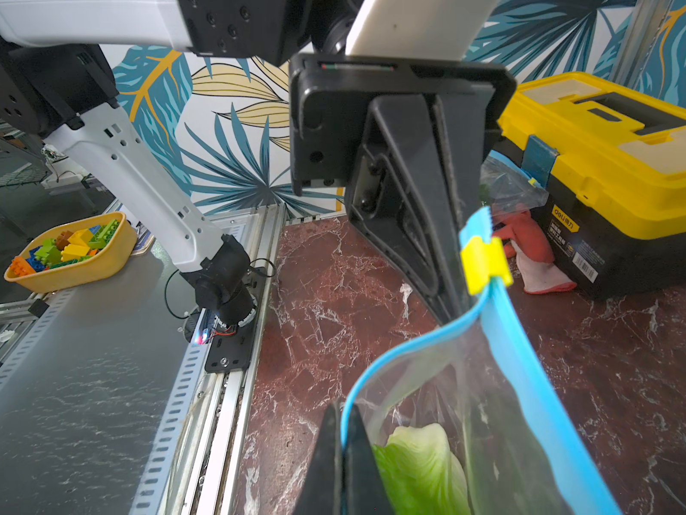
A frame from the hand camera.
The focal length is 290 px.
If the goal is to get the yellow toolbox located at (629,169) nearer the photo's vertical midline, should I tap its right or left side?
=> right
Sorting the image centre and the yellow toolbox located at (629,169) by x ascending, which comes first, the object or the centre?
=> the centre
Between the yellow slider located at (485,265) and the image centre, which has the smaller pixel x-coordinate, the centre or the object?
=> the centre
